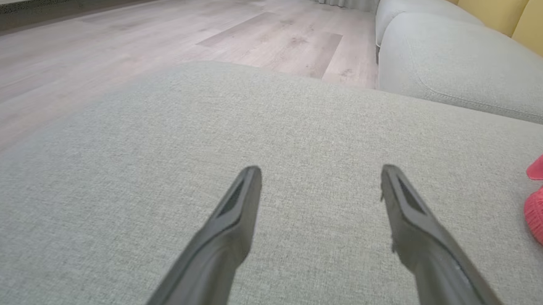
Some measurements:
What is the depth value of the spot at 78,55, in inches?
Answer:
Approx. 56.0in.
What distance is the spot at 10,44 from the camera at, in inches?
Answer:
Approx. 57.4in.
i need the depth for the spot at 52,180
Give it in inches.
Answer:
Approx. 10.3in.
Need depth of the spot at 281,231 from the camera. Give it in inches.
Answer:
Approx. 8.6in.
